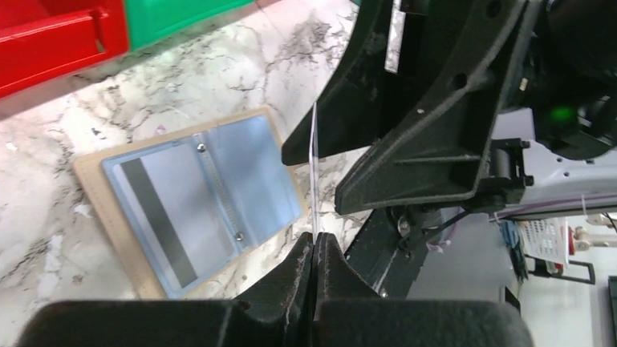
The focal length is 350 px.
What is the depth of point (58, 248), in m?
0.18
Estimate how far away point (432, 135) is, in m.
0.17
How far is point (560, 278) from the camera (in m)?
2.52
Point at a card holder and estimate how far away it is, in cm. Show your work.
Location: (203, 186)
Edges: (182, 138), (237, 255)
Size in pixels = sqrt((237 - 182)^2 + (255 - 138)^2) = 129 px
Actual size: about 9.4 cm
Distance from the camera = focal length * actual size / size in pixels = 350 * 9.4 / 129 = 25.5 cm
